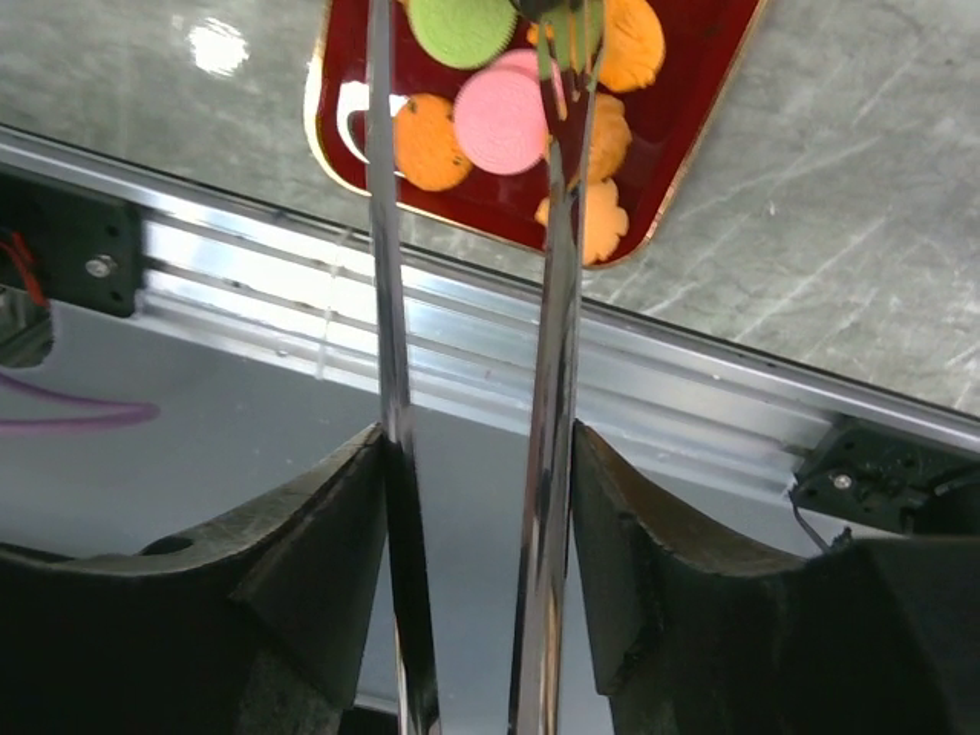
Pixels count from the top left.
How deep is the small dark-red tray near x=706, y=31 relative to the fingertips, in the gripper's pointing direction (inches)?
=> 7.3 inches
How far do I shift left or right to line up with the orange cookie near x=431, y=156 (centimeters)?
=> Left by 2.9 centimeters
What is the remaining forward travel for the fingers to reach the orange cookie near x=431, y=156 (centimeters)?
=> 17.4 centimeters
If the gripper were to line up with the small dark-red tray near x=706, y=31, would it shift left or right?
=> Right
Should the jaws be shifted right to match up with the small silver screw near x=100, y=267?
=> Nope
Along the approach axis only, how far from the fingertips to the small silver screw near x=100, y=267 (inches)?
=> 6.5 inches
